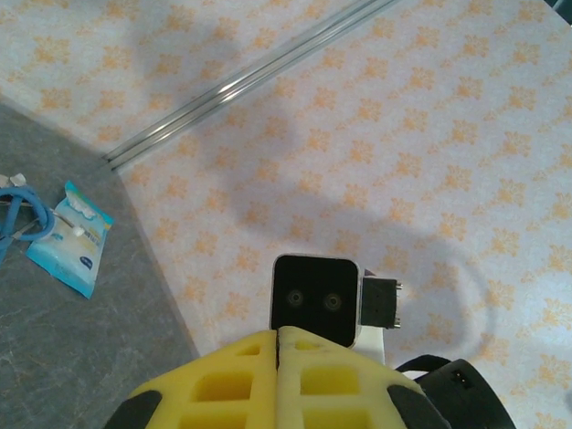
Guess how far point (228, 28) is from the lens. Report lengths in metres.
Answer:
0.655 m, roughly.
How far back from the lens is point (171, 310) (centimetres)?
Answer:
Around 65.2 cm.
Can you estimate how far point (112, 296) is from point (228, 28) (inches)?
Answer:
~19.8 in
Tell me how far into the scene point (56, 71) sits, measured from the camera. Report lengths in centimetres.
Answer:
Around 55.0 cm.
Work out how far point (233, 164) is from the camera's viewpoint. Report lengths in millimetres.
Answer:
I'd estimate 765 mm.
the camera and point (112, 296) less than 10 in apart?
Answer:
no
